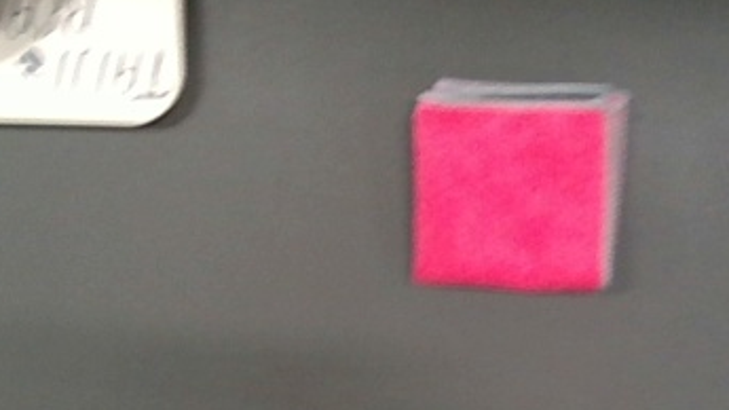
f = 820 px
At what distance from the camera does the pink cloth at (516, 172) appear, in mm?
Looks like 494 mm.
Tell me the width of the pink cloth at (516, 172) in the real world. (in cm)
Around 12.3 cm across.
